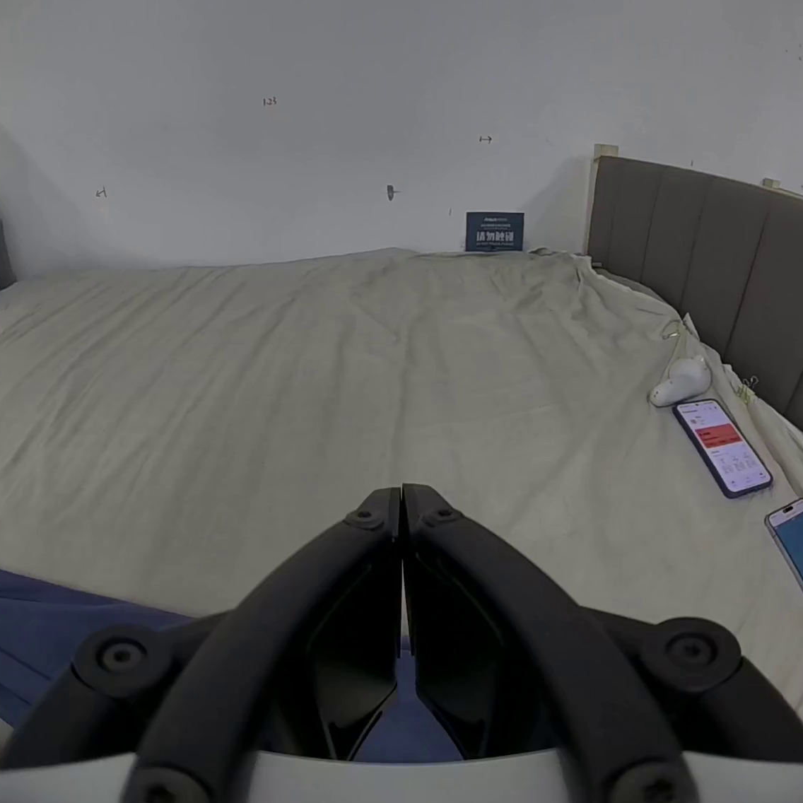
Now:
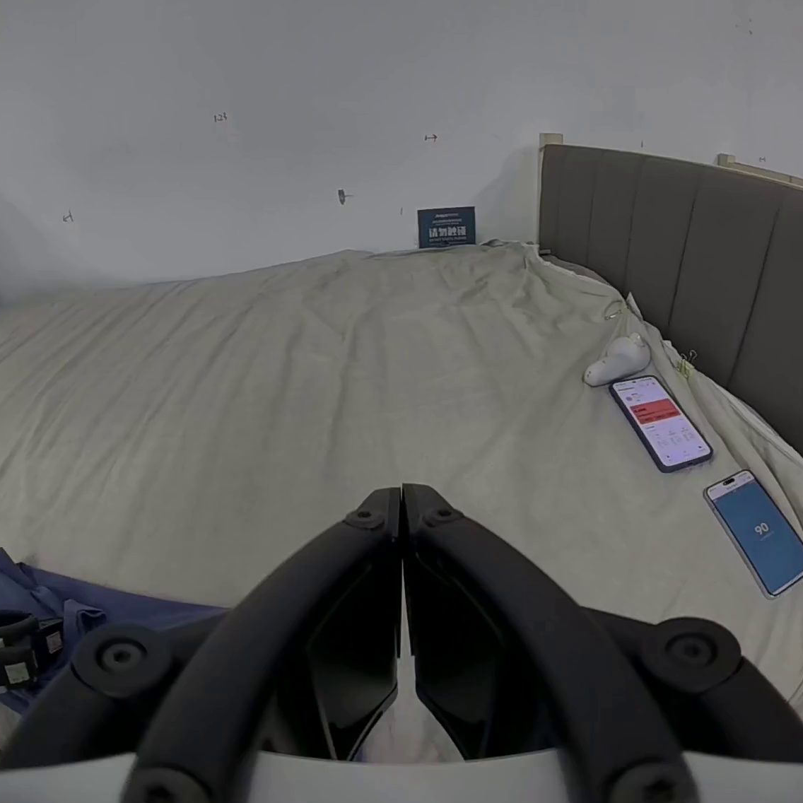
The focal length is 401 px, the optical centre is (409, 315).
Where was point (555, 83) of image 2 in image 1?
[612, 95]
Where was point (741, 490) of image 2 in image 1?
[799, 518]
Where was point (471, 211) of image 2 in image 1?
[520, 217]
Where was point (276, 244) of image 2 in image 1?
[319, 236]
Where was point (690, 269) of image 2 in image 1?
[754, 294]
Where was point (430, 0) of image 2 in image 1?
[493, 0]
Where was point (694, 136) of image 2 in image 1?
[742, 158]
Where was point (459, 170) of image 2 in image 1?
[511, 175]
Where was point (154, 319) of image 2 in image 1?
[189, 305]
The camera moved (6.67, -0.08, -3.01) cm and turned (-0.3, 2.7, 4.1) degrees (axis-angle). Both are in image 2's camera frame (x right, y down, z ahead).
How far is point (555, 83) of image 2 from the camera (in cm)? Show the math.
Match in image 1: (612, 95)
Lens distortion: too large to triangulate
Depth ~ 105.4 cm
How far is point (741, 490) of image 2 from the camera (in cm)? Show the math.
Match in image 1: (799, 518)
Lens distortion: too large to triangulate
Depth ~ 31.2 cm
